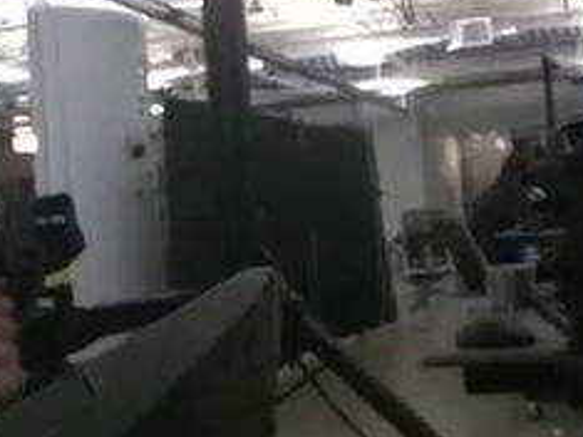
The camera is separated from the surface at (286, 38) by 536 cm.
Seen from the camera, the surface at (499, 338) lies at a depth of 117 cm.
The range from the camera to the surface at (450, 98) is 512 cm.
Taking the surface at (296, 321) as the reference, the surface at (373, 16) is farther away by 438 cm.
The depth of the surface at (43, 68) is 457 cm.
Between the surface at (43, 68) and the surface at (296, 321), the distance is 409 cm.
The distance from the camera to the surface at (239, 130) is 83 cm.
